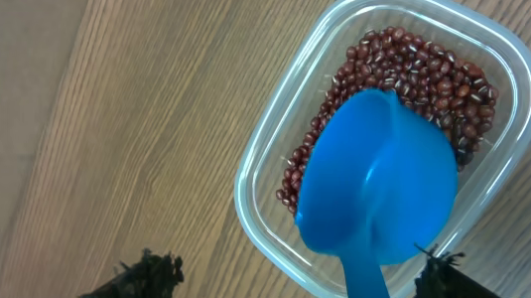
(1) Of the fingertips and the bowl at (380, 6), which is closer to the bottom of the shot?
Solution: the fingertips
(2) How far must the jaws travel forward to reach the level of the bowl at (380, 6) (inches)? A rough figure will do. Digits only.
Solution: 4
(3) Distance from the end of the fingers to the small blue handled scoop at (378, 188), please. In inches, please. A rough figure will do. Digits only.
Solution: 2
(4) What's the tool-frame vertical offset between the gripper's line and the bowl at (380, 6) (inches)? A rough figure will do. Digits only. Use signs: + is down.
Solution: -3
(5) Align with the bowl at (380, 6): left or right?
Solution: right
